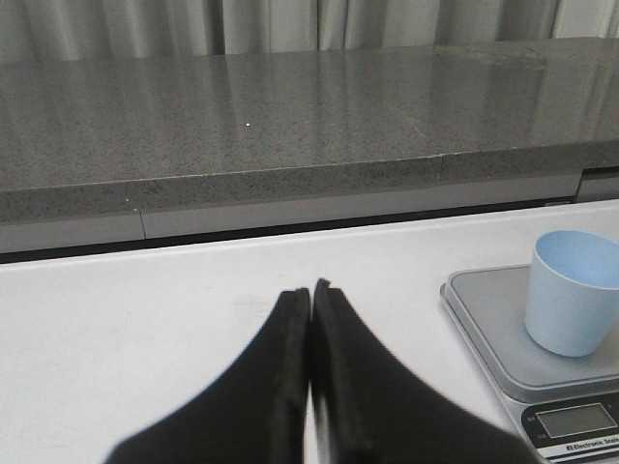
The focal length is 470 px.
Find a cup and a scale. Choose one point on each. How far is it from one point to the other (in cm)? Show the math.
Cup: at (573, 299), depth ≈ 36.2 cm
Scale: at (559, 400), depth ≈ 37.6 cm
Offset in the image plane ≈ 8.2 cm
Depth offset = 37.6 - 36.2 = 1.4 cm
Total distance = √(offset in the image plane² + depth offset²) = √(8.2² + 1.4²) = 8.3 cm
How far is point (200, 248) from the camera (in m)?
0.593
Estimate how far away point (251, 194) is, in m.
0.579
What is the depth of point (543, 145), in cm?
62.0
